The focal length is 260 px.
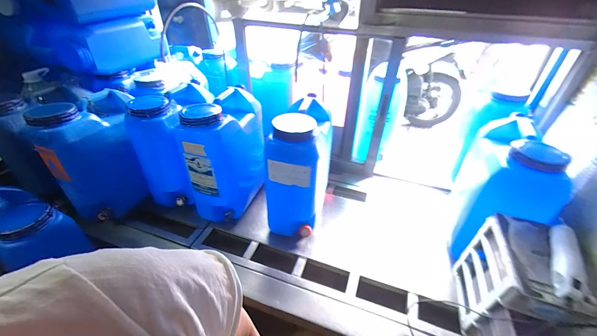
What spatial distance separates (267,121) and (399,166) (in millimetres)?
836

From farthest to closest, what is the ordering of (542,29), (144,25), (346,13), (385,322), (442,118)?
(442,118) > (346,13) > (144,25) > (542,29) > (385,322)

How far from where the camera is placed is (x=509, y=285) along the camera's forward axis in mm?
556

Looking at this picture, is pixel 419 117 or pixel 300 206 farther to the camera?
pixel 419 117

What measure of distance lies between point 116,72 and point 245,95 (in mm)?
528

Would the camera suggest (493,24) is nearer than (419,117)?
Yes

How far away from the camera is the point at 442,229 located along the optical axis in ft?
3.41

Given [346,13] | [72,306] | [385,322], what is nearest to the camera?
[72,306]

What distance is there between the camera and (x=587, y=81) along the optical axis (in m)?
0.73

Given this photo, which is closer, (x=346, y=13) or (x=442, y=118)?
(x=346, y=13)

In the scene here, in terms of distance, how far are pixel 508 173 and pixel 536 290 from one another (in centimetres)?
29.1

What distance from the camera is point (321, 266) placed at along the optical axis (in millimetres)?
857

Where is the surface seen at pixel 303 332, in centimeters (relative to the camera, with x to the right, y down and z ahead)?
(2.5, 79.0, 126.9)

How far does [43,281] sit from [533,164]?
0.87 meters

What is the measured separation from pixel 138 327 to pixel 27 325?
52mm

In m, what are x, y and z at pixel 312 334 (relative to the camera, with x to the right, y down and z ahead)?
(0.068, 0.792, 1.260)

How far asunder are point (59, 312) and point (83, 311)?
0.41 inches

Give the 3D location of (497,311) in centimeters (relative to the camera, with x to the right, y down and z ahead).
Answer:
(45.5, 32.7, 60.6)

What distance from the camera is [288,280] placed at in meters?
0.81

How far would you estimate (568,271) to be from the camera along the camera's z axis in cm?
51.6

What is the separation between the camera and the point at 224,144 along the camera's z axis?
802 millimetres

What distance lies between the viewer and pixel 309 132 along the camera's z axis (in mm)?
692

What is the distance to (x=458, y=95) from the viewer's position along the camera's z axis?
2.26m
